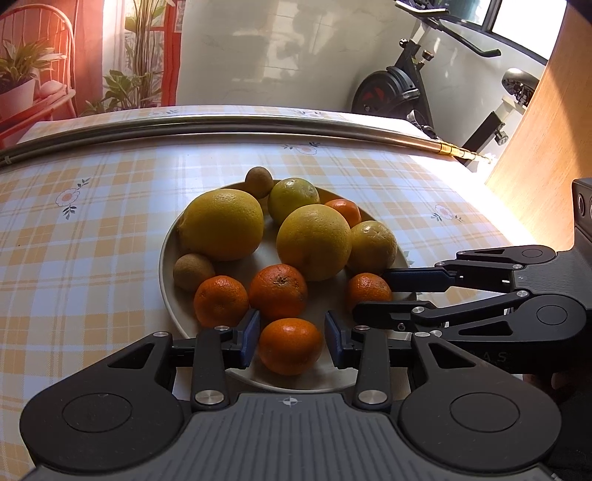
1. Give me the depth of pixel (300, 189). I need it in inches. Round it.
Pixel (300, 189) sits about 9 inches away.
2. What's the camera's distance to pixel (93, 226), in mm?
213 millimetres, roughly.
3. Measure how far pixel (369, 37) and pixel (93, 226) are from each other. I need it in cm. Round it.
Estimated: 167 centimetres.
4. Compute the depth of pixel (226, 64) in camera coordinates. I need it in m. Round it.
Around 1.15 metres.
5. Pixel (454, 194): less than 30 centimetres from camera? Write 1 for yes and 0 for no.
0
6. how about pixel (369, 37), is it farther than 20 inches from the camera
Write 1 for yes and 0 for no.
1
